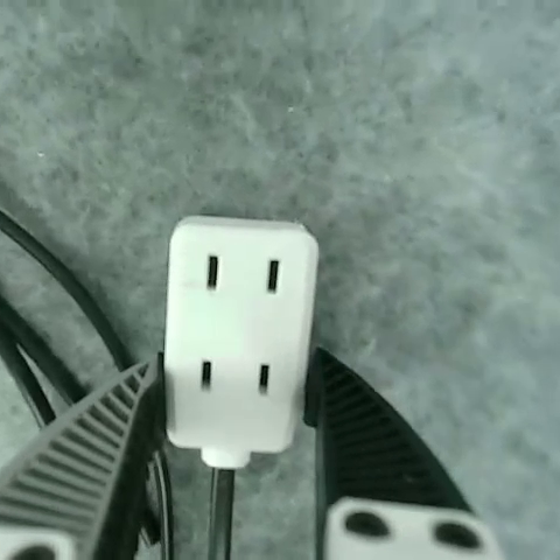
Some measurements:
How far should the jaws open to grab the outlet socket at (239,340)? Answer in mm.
30 millimeters

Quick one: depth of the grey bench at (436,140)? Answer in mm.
115 millimeters

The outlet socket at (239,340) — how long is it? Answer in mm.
54 millimeters

